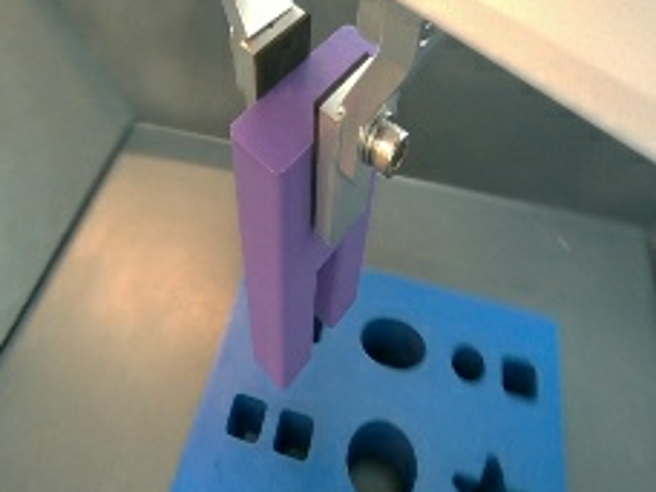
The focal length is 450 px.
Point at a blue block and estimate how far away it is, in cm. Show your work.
Location: (441, 407)
Opposite edges: (182, 460), (562, 460)
Size in the image = 562 - 182 = 380 px
True size: about 23.3 cm
Distance = focal length * true size / size in the image = 450 * 23.3 / 380 = 27.6 cm
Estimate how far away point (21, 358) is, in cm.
38.1
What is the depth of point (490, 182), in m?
0.431
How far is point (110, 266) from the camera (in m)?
0.424
